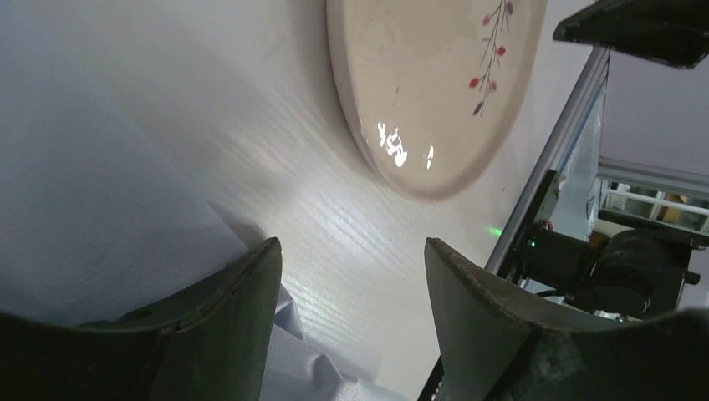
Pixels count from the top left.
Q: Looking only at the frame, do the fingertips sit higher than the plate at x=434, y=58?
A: No.
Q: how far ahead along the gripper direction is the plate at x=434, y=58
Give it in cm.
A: 9.8 cm.
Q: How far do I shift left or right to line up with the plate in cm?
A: Right: 4.3 cm.
